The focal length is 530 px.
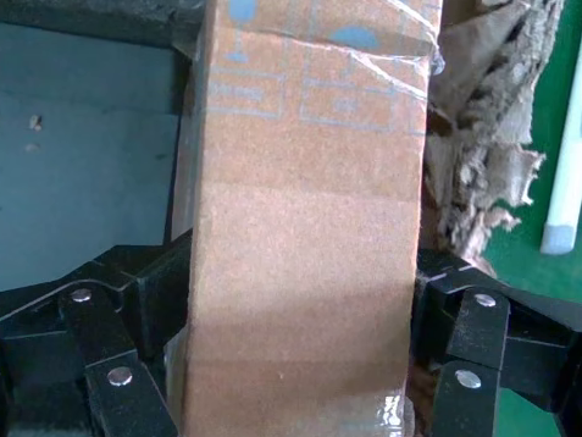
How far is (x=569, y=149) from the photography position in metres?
1.12

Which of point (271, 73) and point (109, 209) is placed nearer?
point (271, 73)

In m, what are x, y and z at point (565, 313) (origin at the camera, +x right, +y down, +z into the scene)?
(0.055, 0.019, 0.111)

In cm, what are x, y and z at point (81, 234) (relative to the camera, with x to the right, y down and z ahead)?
(-14.4, 1.1, 35.3)

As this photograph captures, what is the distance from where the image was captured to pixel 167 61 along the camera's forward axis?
320mm

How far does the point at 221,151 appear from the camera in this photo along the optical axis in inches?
4.51

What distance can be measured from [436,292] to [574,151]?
1150mm

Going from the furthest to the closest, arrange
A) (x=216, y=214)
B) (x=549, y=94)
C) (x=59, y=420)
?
(x=549, y=94) → (x=59, y=420) → (x=216, y=214)

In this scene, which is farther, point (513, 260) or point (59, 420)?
point (513, 260)

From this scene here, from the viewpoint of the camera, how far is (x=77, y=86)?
12.26 inches

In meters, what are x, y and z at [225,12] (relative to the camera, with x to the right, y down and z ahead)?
(-0.014, -0.044, 0.112)

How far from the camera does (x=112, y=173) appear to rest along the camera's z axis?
34.9cm

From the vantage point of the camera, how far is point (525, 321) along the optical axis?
115 millimetres

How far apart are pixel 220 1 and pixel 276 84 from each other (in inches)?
0.84

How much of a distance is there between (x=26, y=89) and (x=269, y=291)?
10.18 inches

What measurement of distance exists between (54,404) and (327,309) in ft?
0.80

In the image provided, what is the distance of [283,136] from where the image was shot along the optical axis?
0.385ft

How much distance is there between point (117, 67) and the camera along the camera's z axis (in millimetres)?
314

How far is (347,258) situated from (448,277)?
0.079ft

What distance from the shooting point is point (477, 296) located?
115mm

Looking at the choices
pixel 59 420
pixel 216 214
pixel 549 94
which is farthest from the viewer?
pixel 549 94

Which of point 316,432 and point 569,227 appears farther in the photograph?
point 569,227

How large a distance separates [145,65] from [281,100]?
22.9 cm
